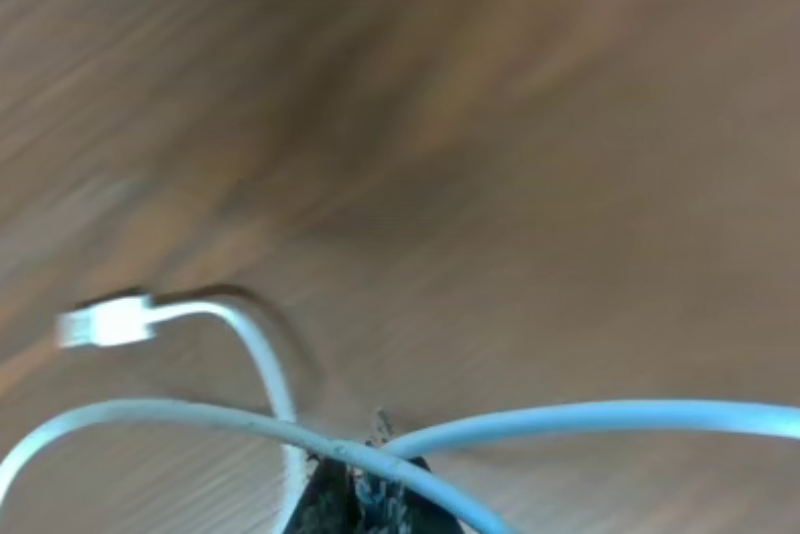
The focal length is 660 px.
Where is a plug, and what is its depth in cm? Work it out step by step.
Position in the image: (108, 323)
Endpoints: (58, 330), (150, 315)
Size in the image = sqrt((150 - 58)^2 + (330 - 315)^2) = 93 px
Actual size ≈ 3.1 cm
Depth = focal length * actual size / size in the image = 660 * 3.1 / 93 = 22.0 cm
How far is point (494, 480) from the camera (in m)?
0.210
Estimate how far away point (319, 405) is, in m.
0.213
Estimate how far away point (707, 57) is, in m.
0.214
